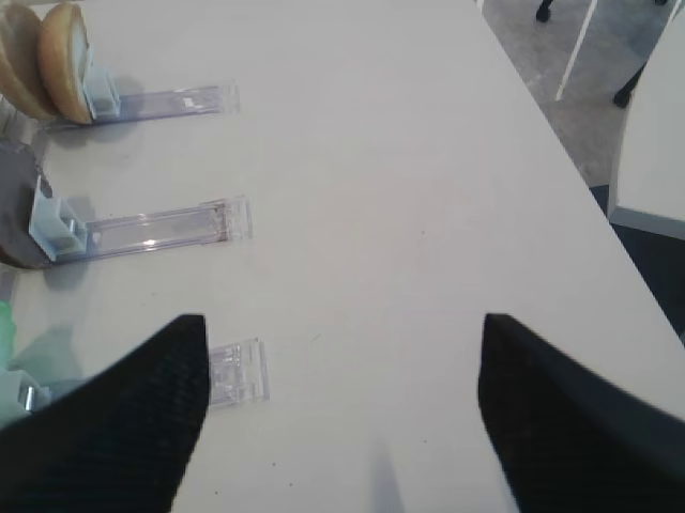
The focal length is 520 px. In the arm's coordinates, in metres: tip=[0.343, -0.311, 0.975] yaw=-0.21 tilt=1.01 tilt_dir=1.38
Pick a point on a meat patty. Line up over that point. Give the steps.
Meat patty: pixel (16, 214)
Going straight down, the gripper lands at: (348, 494)
Offset right in the image ≈ -0.179 m
Offset up in the image ≈ 0.126 m
Image right, in the arm's axes = (cos(yaw), sin(yaw)) = (cos(-0.21), sin(-0.21)) = (0.978, -0.208)
Image up, in the arm's axes = (-sin(yaw), cos(yaw)) = (0.208, 0.978)
Move = offset right · image right + offset up · image up = -0.179 · (0.978, -0.208) + 0.126 · (0.208, 0.978) = (-0.149, 0.160) m
Goal = tip + move = (0.343, -0.311) + (-0.149, 0.160) = (0.194, -0.151) m
Length of the move = √((-0.149)² + 0.160²) = 0.219 m
Lined up before moving (within 0.02 m)? 0.219 ≥ 0.02, so no
